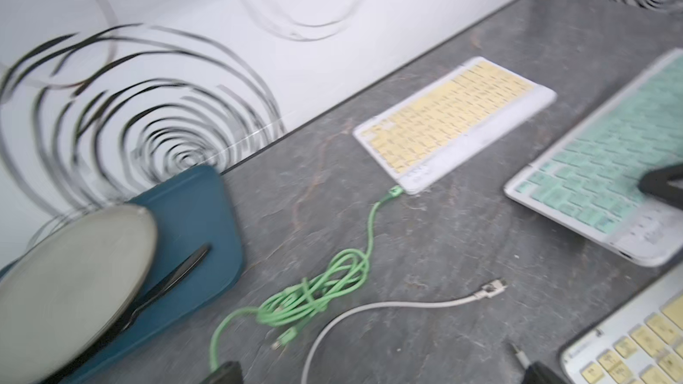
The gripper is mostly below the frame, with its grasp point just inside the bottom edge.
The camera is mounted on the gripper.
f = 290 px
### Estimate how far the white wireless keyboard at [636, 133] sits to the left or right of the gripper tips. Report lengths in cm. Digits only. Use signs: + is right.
23.5

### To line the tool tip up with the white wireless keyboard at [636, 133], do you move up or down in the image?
up

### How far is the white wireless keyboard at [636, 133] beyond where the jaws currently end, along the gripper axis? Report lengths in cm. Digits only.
20.7

